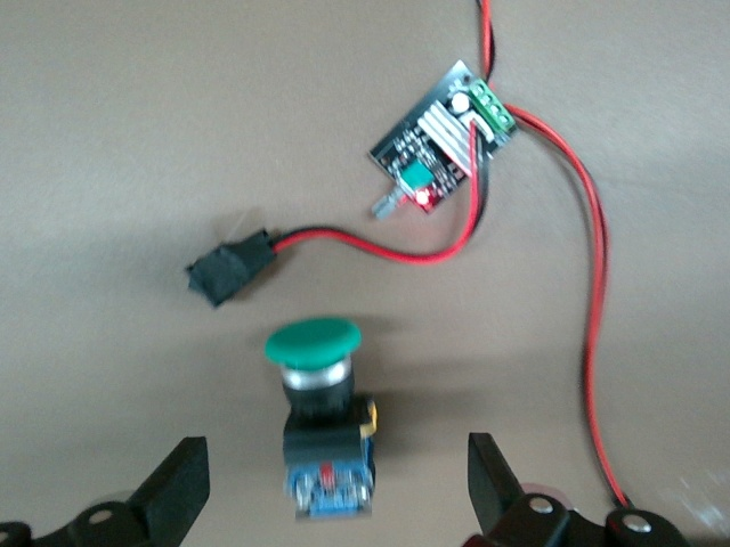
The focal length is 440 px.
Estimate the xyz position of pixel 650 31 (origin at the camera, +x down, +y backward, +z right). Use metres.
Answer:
(-0.096, -0.170, 0.110)

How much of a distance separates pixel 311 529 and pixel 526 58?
23.3cm

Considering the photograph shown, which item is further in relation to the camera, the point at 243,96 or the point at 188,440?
the point at 243,96

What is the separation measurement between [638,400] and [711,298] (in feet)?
0.18

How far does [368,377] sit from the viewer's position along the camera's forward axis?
20.1 cm

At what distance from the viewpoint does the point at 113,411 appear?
208 millimetres

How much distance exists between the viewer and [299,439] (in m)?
0.18

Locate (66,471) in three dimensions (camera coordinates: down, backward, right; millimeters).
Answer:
(94, -214, -148)

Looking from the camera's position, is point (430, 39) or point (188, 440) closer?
point (188, 440)

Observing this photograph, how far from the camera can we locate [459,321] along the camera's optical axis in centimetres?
19.4

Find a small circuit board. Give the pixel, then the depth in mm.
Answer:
(444,147), 172 mm

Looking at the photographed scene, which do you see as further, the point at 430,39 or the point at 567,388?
the point at 567,388

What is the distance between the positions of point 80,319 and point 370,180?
5.76 inches

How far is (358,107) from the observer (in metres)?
0.18

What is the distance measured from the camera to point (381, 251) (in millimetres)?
186

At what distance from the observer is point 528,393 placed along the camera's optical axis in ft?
0.65

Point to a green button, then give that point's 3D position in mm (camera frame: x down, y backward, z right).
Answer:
[321, 388], at (44, -176, -19)

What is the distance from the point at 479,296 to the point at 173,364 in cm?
14.2

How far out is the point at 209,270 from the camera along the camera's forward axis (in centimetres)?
18.3
